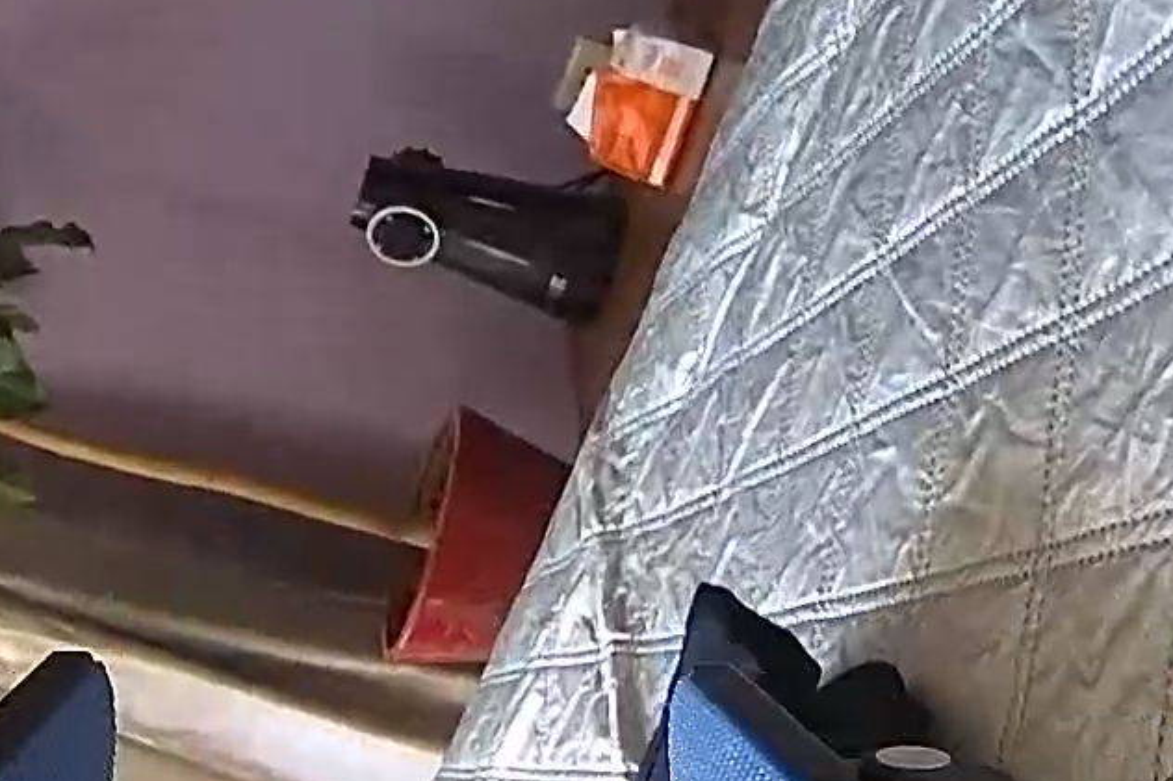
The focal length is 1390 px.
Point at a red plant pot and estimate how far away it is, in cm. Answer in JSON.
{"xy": [466, 529], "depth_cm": 123.2}
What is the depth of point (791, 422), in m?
0.392
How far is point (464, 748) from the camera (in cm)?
67.5
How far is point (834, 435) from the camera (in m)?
0.358
